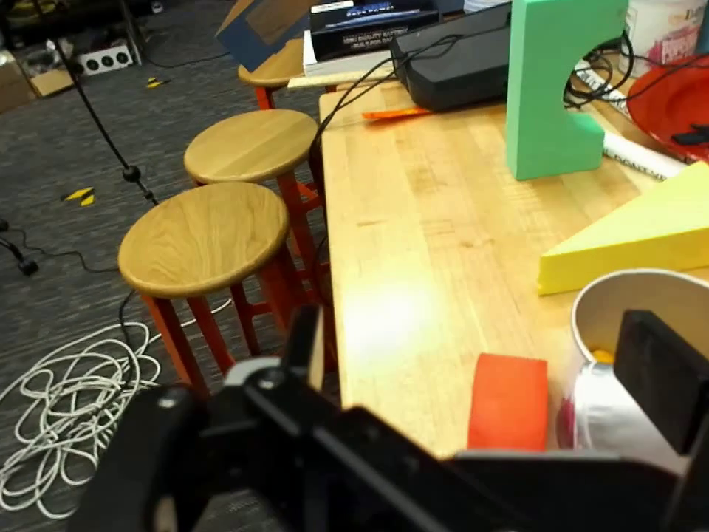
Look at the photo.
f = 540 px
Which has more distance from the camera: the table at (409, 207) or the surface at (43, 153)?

I'd go with the surface at (43, 153).

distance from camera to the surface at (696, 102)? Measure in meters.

Its depth is about 0.527m.

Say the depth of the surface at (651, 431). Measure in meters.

It's 0.192m away.

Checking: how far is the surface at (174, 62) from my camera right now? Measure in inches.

Maybe 153.9in.

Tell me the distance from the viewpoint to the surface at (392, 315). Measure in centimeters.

The camera is 38.7cm from the surface at (392, 315).

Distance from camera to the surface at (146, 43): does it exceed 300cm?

Yes

